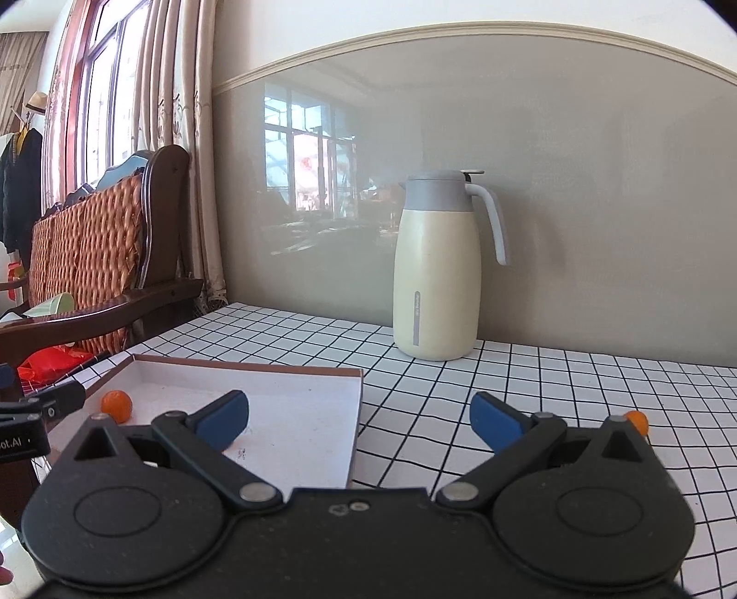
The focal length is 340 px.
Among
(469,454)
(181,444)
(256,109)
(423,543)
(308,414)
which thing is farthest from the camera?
(256,109)

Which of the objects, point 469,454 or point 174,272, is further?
point 174,272

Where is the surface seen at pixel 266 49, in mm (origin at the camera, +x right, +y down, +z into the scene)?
(-224, -629, 624)

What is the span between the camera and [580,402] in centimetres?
36.3

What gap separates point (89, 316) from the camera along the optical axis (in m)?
0.502

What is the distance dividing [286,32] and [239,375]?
75.2cm

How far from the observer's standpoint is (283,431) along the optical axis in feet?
1.137

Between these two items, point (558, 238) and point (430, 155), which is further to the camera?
point (430, 155)

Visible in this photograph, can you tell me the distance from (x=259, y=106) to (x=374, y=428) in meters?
0.713

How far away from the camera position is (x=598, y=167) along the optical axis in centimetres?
42.0

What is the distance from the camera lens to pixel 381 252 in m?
0.637

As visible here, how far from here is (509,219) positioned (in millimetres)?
516

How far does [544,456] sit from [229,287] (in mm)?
871

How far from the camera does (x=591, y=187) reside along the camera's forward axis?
0.436 metres

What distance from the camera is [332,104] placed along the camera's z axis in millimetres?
589

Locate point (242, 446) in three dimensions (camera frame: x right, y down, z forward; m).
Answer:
(-0.120, 0.137, 0.320)

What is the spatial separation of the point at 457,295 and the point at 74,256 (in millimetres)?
1222

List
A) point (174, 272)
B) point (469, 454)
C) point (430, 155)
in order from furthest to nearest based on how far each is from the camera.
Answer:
point (174, 272) > point (430, 155) > point (469, 454)

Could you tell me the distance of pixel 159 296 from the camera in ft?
2.141

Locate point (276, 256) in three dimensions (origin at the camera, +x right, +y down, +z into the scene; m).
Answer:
(-0.188, -0.126, 0.750)

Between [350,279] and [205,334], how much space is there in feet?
0.999

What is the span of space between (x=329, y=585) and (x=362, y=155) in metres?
0.653

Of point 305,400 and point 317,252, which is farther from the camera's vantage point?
point 317,252
